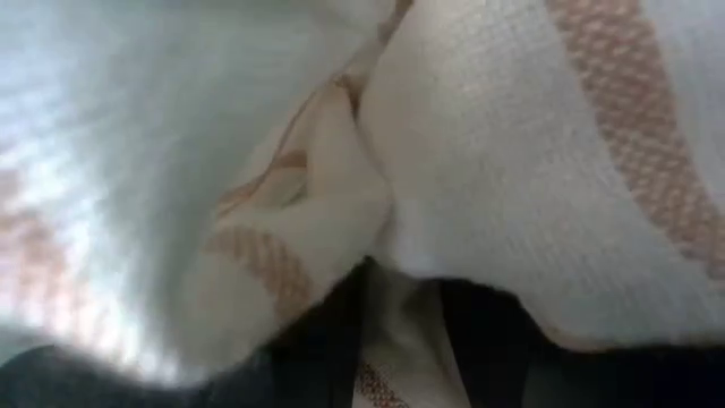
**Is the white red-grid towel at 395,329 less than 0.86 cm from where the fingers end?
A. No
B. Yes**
A

